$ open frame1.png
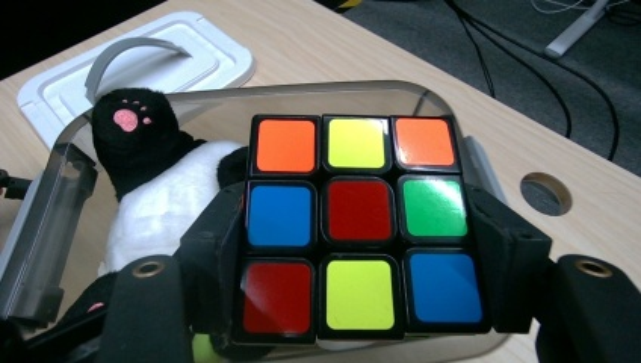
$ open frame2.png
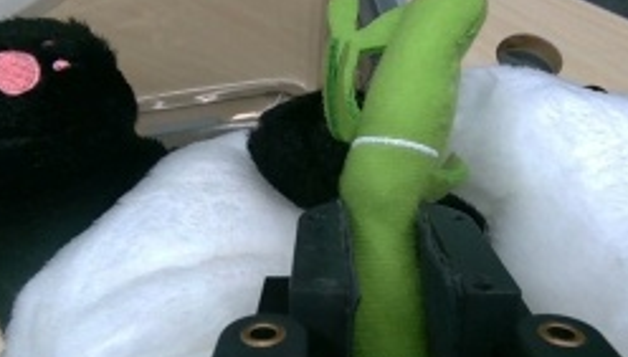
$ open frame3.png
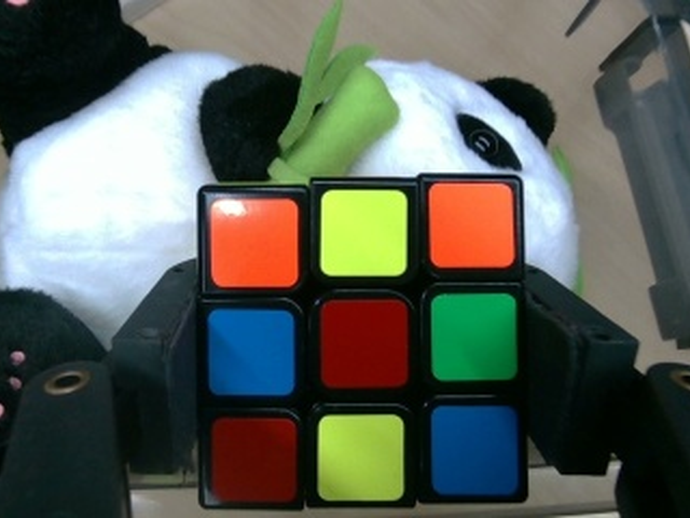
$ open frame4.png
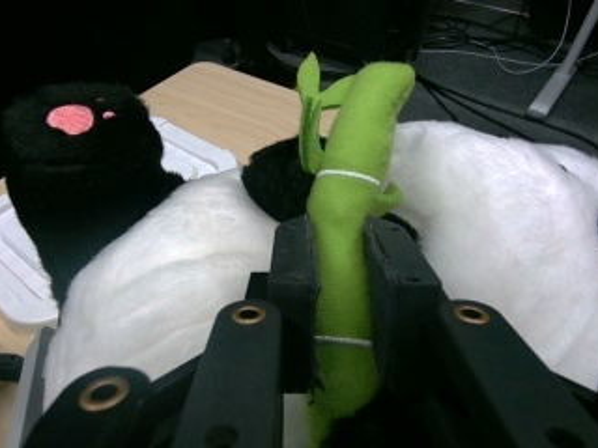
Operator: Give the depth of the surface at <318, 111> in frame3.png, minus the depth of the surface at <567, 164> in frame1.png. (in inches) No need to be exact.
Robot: -9 inches
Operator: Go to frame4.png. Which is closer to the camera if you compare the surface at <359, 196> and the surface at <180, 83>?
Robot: the surface at <359, 196>
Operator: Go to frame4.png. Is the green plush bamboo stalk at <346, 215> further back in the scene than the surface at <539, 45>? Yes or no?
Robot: no
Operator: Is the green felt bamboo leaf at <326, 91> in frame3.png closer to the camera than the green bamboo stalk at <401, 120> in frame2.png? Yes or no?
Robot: no
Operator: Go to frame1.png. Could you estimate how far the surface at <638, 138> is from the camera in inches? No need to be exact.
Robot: 47 inches
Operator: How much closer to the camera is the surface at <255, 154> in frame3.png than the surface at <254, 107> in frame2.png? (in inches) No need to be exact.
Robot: 11 inches
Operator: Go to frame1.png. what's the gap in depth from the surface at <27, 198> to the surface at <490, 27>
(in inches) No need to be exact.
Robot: 53 inches
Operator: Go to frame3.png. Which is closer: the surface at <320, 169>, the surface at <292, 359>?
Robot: the surface at <292, 359>
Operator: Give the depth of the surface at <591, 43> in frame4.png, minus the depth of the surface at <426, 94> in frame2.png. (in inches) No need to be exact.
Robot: 70 inches
